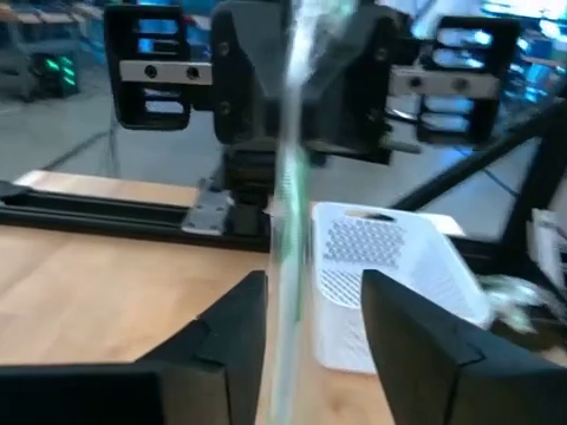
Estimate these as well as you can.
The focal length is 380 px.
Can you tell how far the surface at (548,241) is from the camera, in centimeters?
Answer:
Somewhere near 46.6 cm.
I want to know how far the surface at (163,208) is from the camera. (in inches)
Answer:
21.4 in, roughly.
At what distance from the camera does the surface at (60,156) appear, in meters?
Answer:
It's about 2.835 m away.
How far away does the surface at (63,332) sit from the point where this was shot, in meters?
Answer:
0.349 m from the camera.
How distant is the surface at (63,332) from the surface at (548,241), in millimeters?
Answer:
It's about 546 mm.
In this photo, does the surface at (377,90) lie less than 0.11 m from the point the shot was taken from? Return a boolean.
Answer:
False
